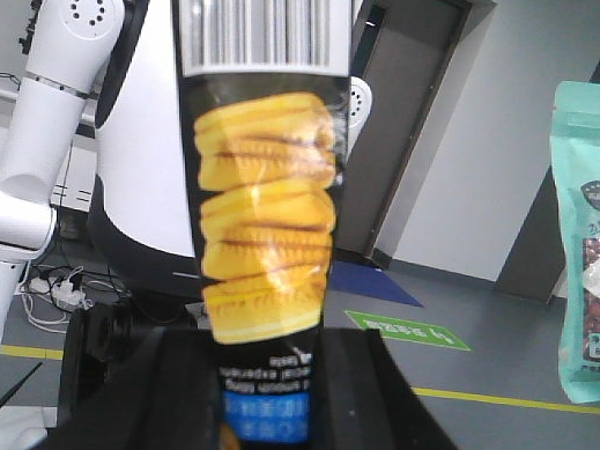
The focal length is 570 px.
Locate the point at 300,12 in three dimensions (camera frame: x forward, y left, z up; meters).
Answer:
(0.085, 0.000, 0.032)

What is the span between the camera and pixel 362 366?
0.10 metres

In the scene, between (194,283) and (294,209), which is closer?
(294,209)

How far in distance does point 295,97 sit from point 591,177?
1.008 feet

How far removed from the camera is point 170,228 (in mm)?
746

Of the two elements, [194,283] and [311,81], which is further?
[194,283]

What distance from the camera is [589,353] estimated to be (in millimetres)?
318

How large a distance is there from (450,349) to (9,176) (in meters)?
2.94

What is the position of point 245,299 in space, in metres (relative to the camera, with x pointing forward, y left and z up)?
(0.088, 0.008, -0.011)

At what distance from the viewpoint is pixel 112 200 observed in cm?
75.5

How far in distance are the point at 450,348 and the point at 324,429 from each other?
3.40 m

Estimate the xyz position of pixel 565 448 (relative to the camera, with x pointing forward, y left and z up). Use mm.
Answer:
(2552, -1128, -951)

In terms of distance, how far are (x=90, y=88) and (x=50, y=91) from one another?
0.179ft

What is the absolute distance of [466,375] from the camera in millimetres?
3016

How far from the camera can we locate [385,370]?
0.315 ft

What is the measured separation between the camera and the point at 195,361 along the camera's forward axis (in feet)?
0.31

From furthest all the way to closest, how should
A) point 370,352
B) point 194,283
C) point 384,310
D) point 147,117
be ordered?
point 384,310, point 194,283, point 147,117, point 370,352

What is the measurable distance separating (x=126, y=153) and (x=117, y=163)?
2.2 centimetres

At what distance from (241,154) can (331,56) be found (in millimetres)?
20

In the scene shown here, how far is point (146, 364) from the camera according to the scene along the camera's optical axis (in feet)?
0.31

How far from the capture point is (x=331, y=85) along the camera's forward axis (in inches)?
3.41

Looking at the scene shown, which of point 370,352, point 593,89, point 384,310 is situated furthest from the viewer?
point 384,310

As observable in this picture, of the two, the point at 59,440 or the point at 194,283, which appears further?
the point at 194,283
